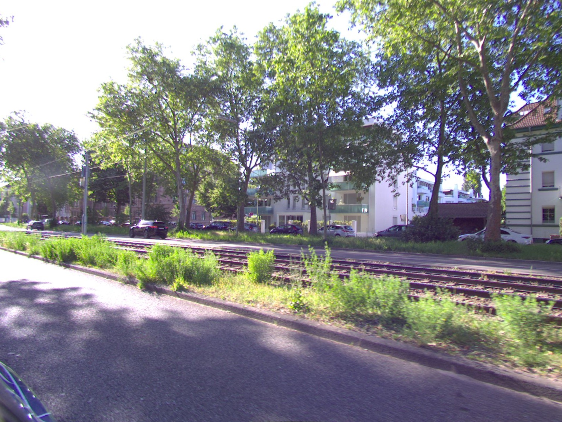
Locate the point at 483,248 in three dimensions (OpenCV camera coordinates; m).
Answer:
(10.00, 1.78, 16.92)

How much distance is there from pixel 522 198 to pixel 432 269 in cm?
2946

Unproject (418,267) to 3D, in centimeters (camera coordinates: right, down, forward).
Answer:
(439, 175, 1103)

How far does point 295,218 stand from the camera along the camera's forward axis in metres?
50.2

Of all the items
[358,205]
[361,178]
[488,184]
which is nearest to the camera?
[488,184]

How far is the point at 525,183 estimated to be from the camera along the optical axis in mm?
33128

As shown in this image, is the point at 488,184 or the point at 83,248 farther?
the point at 488,184

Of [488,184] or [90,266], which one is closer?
[90,266]

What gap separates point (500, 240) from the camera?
16.8 metres

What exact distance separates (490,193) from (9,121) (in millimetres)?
73562

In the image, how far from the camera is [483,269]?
35.0 ft

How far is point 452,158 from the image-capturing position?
22.7 m

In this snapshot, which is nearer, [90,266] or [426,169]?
[90,266]

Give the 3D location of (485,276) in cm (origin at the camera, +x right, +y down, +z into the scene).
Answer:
(578, 178, 967)

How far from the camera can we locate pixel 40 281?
27.1ft

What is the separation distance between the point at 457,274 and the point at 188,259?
7.70m

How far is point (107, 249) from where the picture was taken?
10.8 m

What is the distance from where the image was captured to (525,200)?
33.0m

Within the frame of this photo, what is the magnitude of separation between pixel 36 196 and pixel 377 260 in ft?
274

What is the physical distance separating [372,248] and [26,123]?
2865 inches

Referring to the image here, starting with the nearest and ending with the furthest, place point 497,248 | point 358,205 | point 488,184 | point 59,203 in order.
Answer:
1. point 497,248
2. point 488,184
3. point 358,205
4. point 59,203

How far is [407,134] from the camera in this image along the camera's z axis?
29555 mm

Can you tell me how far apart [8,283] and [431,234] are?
21096mm
